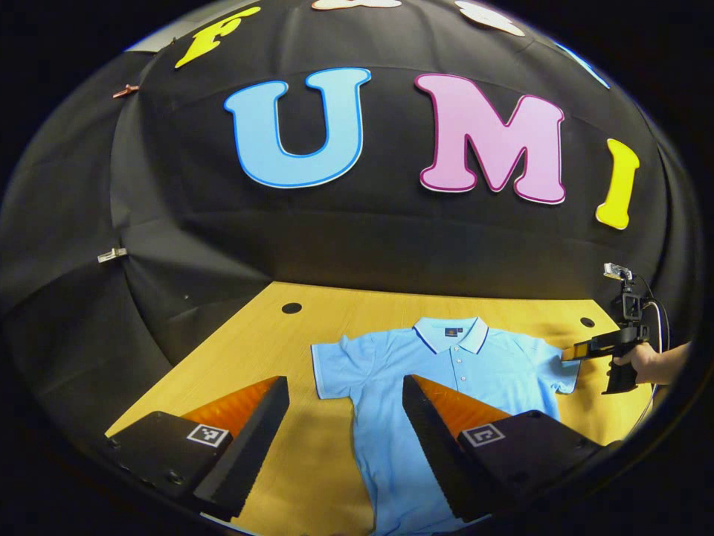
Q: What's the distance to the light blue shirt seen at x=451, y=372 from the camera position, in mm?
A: The camera is 352 mm from the light blue shirt seen at x=451, y=372.
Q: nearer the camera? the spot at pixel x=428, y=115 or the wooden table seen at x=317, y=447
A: It looks like the wooden table seen at x=317, y=447 is nearer.
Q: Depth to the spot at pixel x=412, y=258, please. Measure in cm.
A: 52.9 cm, roughly.
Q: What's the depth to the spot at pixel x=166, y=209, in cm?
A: 51.6 cm from the camera.
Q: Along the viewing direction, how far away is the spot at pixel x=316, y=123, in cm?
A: Depth: 38.7 cm.
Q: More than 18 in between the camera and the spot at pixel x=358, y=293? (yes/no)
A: Yes.
